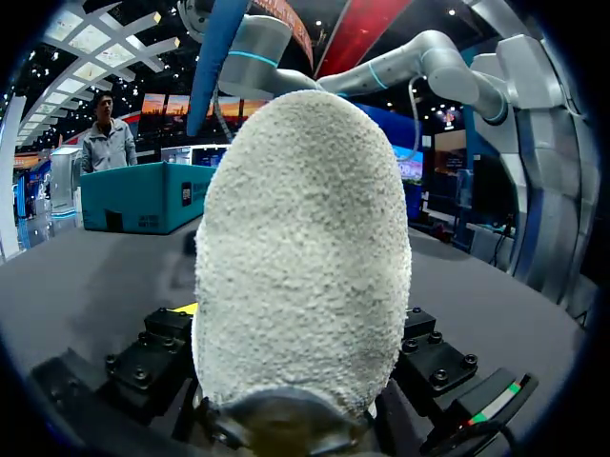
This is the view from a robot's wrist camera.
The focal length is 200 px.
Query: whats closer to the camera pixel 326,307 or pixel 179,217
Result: Pixel 326,307 sits closer.
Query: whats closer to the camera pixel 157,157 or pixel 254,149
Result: Pixel 254,149 sits closer.
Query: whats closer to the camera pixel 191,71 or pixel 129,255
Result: Pixel 129,255 sits closer.
